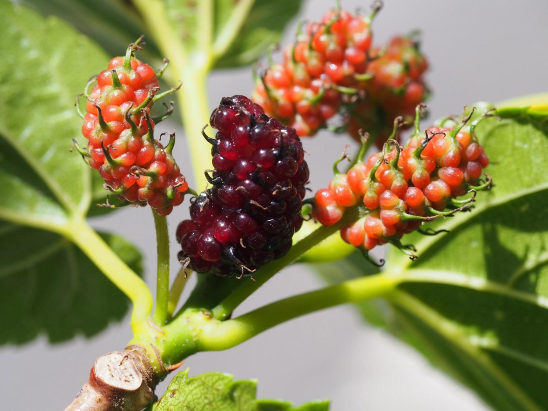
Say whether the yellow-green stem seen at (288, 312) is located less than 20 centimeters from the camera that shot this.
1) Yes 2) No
1
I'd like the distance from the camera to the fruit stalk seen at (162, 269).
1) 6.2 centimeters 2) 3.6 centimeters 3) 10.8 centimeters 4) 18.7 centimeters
3
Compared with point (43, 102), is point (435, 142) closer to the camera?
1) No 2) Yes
2
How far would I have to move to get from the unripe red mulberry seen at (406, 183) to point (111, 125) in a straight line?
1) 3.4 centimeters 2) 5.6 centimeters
1
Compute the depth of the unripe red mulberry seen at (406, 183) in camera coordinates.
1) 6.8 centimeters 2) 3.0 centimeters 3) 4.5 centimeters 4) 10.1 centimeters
4
